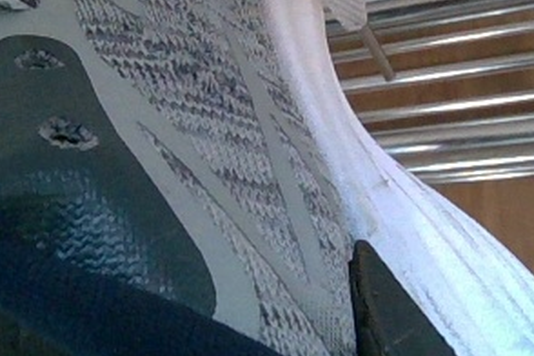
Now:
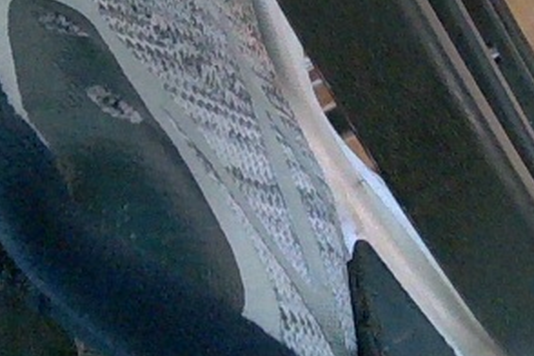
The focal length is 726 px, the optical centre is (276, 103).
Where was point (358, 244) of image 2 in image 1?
on the gripper
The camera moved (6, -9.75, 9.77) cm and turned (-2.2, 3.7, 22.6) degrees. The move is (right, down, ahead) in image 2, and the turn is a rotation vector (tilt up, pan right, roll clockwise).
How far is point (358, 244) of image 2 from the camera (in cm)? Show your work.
In image 1: it moves with the camera, so can't triangulate
Depth by eye ≈ 9.5 cm
